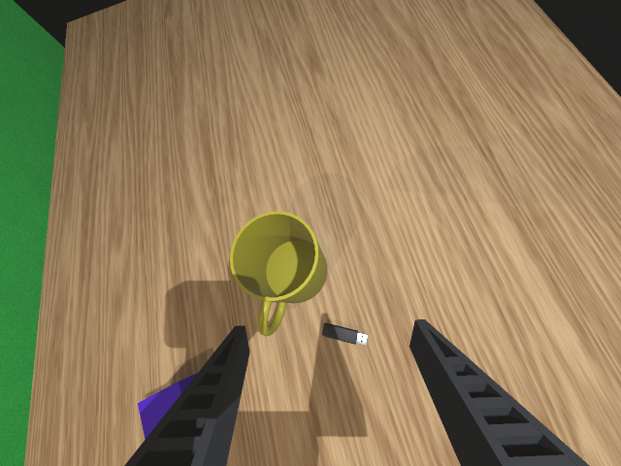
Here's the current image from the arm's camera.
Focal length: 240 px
What's the depth of the mug at pixel [277, 264] in this frame, in cm? Just the number.
Answer:
34.0
What's the depth of pixel [212, 216] in this frame, in cm? Just the number.
Answer:
38.3
What's the depth of pixel [74, 430] in this frame, in cm? Just the number.
Answer:
31.9
What's the depth of the USB stick at pixel [343, 334] in this frame, in cm? Just the number.
Answer:
29.7
What's the depth of pixel [74, 152] in this frame, in cm? Just the number.
Answer:
46.8
What's the depth of pixel [571, 442] in this frame, in cm? Just the number.
Answer:
24.6
Can you see whether pixel [7, 72] or pixel [471, 331] is farther from the camera?
Answer:
pixel [7, 72]
